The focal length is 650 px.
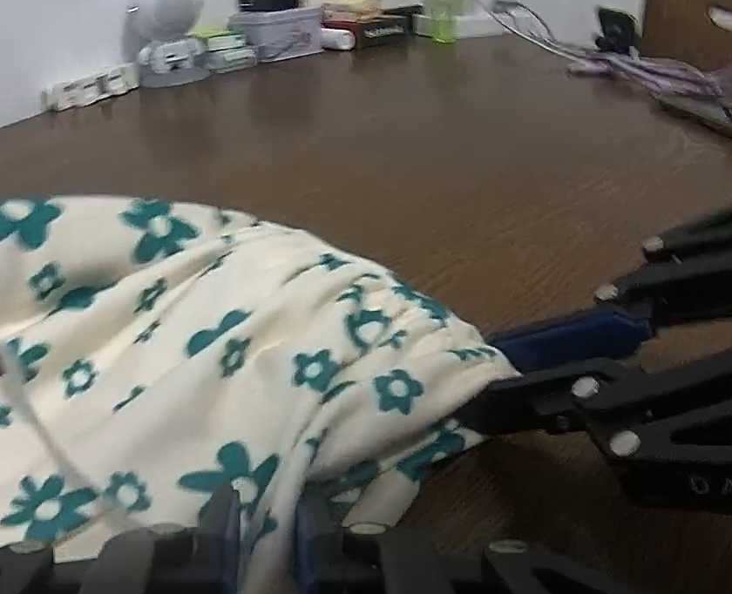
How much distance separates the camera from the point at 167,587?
9.4 cm

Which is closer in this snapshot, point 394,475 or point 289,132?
point 394,475

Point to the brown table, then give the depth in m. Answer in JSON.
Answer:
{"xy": [439, 172], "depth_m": 0.431}

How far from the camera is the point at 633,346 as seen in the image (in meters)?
0.194

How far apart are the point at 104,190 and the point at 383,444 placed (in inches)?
12.96

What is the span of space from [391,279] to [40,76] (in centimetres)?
61.6

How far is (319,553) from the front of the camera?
0.355 ft

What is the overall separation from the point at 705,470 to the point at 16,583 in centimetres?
13.4

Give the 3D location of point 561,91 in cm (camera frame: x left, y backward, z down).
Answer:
(-21.2, -64.4, -21.9)

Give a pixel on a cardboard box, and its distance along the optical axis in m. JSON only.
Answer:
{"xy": [727, 6], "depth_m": 1.063}

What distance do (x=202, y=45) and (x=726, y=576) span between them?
2.462 feet

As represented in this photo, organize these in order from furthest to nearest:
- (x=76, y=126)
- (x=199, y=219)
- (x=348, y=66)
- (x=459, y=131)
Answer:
(x=348, y=66) → (x=76, y=126) → (x=459, y=131) → (x=199, y=219)

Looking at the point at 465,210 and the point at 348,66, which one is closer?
the point at 465,210

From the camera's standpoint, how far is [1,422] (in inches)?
7.77

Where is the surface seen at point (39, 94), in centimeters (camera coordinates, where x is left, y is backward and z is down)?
(36.7, -65.6, -24.4)

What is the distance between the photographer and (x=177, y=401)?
17.7 cm

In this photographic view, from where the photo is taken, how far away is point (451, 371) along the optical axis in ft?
0.638

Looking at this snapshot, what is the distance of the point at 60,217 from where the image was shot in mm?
194

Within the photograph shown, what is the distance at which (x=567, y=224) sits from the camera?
36.2 centimetres
